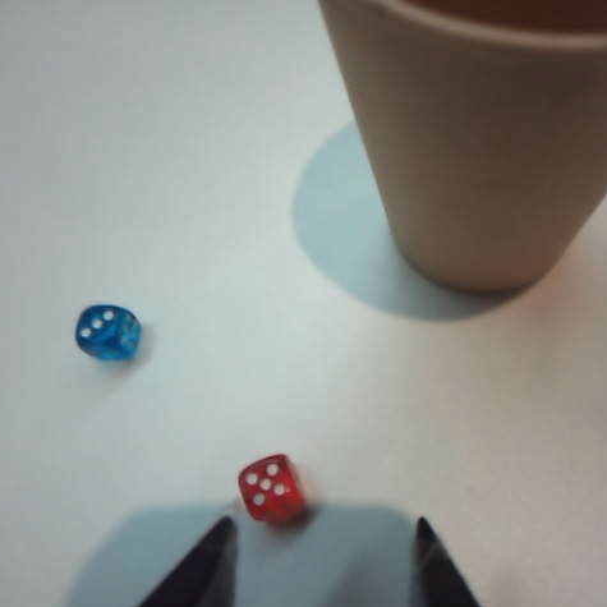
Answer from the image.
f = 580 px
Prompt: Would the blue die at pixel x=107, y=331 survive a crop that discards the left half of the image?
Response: no

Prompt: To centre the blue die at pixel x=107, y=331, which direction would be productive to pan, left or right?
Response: left

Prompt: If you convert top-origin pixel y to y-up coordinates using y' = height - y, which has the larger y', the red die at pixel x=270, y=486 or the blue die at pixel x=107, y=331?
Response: the blue die

